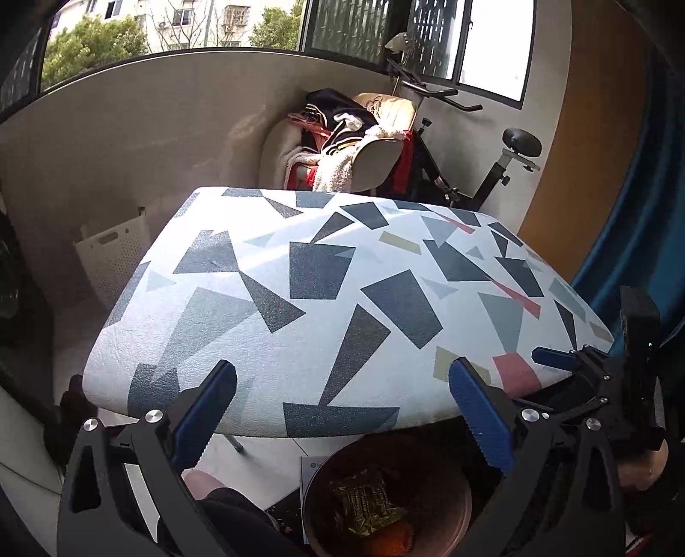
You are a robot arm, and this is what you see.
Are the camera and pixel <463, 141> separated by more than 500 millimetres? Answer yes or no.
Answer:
yes
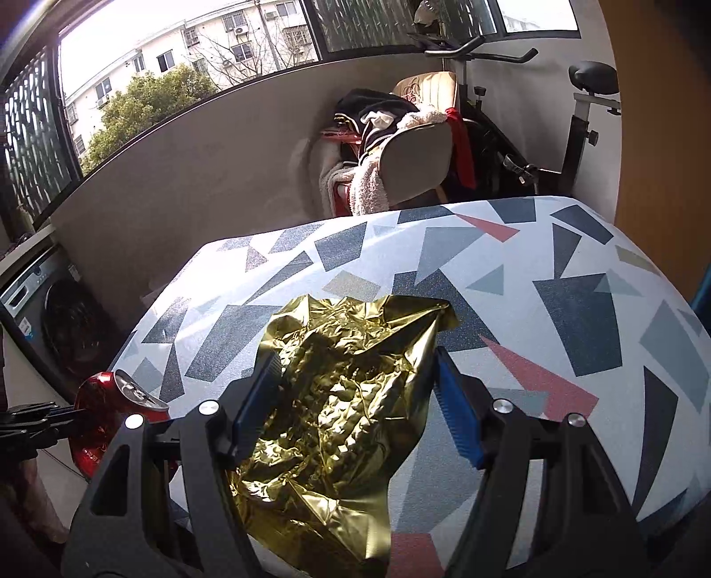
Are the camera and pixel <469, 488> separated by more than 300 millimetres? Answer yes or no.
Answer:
no
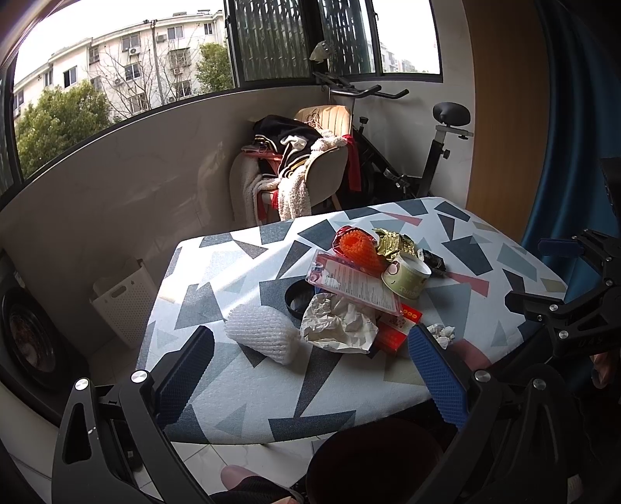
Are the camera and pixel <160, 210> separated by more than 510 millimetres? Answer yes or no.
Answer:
yes
